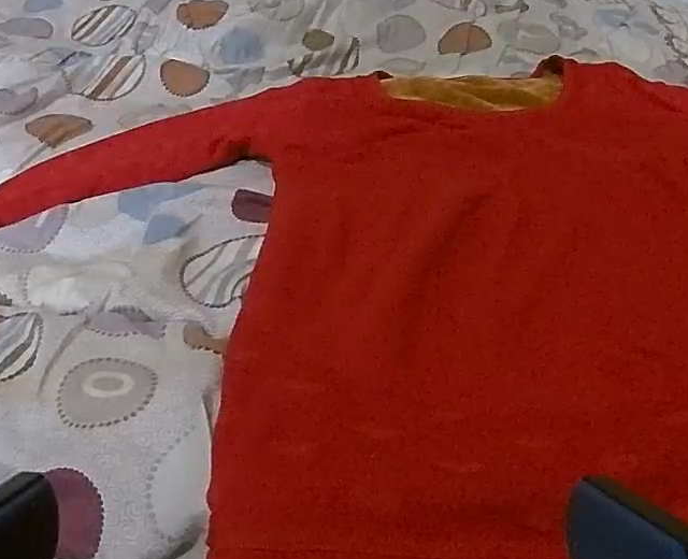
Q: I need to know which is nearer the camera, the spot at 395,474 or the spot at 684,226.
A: the spot at 395,474
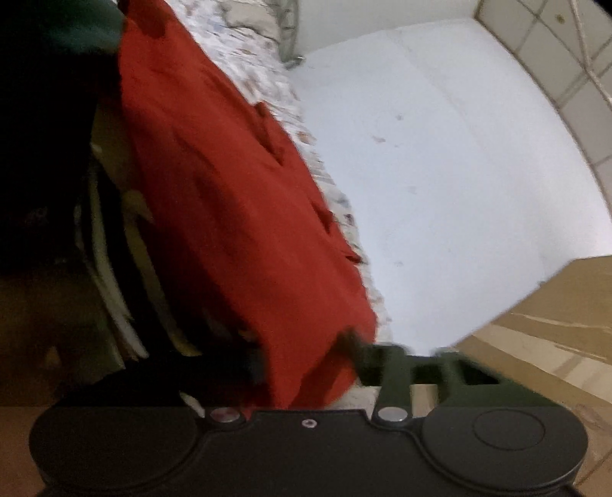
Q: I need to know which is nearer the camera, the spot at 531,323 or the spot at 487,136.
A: the spot at 531,323
